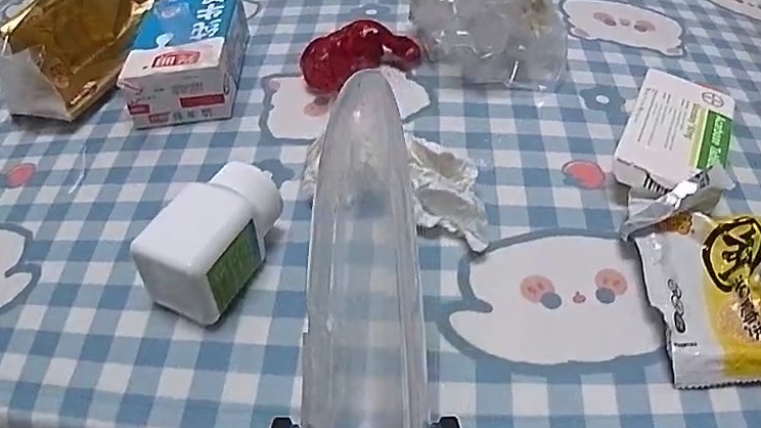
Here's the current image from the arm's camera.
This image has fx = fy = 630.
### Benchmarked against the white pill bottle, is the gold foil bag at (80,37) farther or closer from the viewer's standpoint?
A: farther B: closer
A

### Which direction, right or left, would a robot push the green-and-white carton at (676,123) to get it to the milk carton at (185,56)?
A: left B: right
A

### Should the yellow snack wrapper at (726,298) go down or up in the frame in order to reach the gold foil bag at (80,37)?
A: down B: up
B

